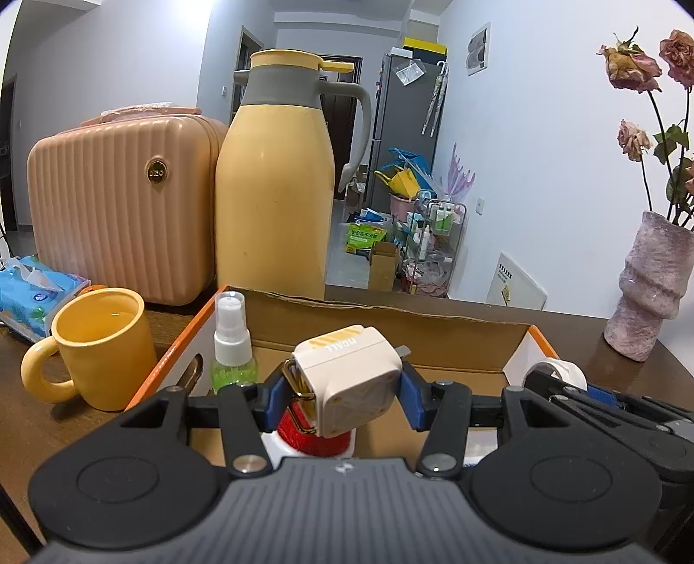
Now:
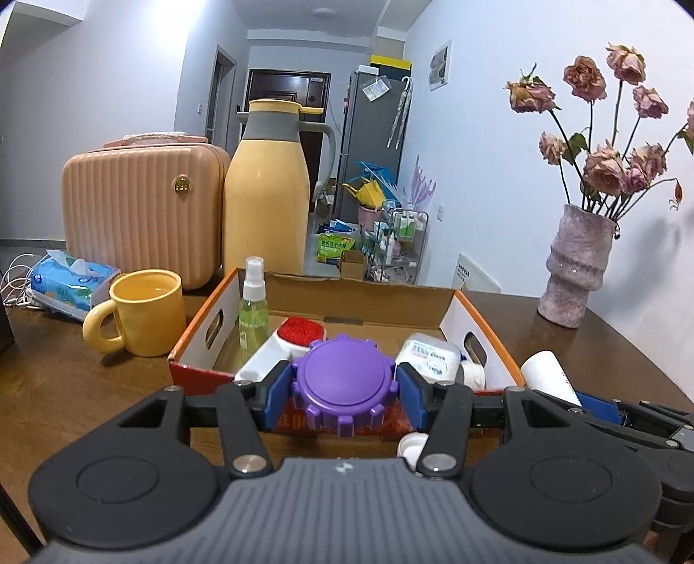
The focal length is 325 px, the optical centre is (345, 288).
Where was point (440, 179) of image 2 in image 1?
[479, 170]
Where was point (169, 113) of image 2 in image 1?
[191, 95]
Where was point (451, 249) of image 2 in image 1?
[491, 247]
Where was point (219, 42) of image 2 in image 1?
[244, 24]
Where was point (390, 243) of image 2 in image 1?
[425, 236]
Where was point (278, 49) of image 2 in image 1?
[307, 32]
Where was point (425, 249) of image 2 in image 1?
[462, 244]
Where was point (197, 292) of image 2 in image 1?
[183, 311]
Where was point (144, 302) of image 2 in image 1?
[89, 345]
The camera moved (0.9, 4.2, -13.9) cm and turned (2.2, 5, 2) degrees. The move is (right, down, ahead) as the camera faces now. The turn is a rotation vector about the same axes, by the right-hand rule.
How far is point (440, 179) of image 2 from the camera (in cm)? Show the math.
In image 1: (479, 170)
Lens distortion: too large to triangulate
Depth by eye ≈ 188.5 cm
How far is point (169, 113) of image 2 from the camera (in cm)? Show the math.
In image 1: (191, 95)
Lens distortion: too large to triangulate
Depth by eye ≈ 207.0 cm
